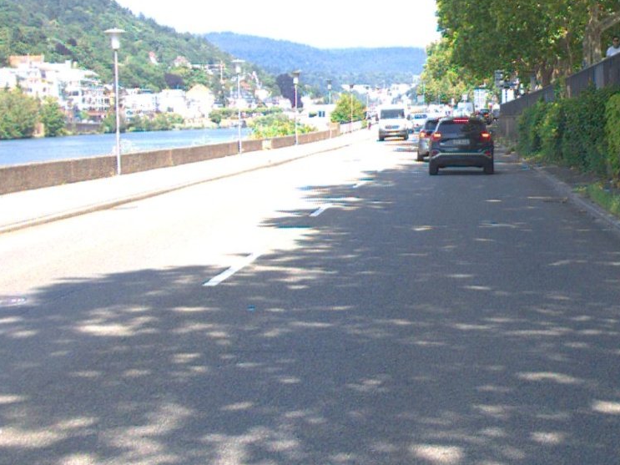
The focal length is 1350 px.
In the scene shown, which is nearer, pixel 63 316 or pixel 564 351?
pixel 564 351

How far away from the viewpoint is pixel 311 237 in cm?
1782

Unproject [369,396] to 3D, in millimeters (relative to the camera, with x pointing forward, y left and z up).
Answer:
(7602, -336, -869)

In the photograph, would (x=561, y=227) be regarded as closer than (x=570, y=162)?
Yes

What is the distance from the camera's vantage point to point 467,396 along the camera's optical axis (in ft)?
24.9

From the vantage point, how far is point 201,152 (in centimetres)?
5222

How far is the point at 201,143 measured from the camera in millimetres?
58370

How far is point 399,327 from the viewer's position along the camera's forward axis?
9890 millimetres

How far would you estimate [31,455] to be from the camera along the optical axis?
6.40 m

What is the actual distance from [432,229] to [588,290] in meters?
7.05

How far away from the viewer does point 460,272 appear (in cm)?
1335

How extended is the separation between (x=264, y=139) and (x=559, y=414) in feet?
205

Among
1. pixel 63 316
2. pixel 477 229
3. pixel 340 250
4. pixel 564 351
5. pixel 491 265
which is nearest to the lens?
pixel 564 351

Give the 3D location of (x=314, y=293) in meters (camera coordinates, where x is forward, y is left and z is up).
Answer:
(11.97, -0.05, -0.51)

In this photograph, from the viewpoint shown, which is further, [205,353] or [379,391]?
[205,353]

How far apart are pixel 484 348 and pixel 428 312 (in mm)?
1661

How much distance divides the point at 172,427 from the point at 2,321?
4536 mm

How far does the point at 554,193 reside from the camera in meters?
27.7

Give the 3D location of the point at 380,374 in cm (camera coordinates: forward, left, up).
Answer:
(812, -42, -81)

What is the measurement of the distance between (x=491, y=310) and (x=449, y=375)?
2.72 m

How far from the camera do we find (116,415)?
724 centimetres

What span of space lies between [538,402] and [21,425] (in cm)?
267

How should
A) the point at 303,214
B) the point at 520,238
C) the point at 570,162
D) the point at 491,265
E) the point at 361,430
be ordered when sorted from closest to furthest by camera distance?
1. the point at 361,430
2. the point at 491,265
3. the point at 520,238
4. the point at 303,214
5. the point at 570,162
